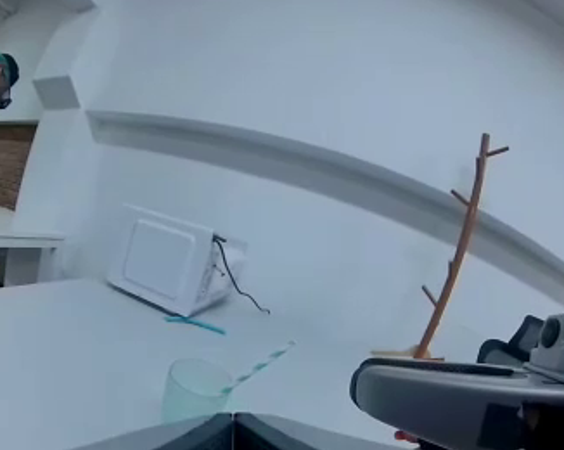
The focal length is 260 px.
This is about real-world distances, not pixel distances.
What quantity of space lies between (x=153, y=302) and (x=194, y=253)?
18.0cm

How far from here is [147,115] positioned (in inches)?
47.82

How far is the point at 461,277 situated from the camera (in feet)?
3.698

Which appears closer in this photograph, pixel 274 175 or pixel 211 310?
pixel 211 310

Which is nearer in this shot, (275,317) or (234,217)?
(275,317)

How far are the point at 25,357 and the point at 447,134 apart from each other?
1516mm

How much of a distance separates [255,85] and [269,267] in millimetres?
837

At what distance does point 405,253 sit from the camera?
1158 mm

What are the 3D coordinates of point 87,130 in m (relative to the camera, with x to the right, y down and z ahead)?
(-1.133, -0.638, 1.327)

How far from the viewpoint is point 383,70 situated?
1163 mm

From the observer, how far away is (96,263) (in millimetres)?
1273

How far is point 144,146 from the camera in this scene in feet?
4.429

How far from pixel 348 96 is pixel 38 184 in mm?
1765

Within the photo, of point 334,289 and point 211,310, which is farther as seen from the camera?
point 334,289

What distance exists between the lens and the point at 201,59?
1.232 m

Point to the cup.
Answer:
(192,388)

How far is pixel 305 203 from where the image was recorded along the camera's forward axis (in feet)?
4.021

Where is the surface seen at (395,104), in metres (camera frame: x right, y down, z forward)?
(0.498, -0.532, 1.132)
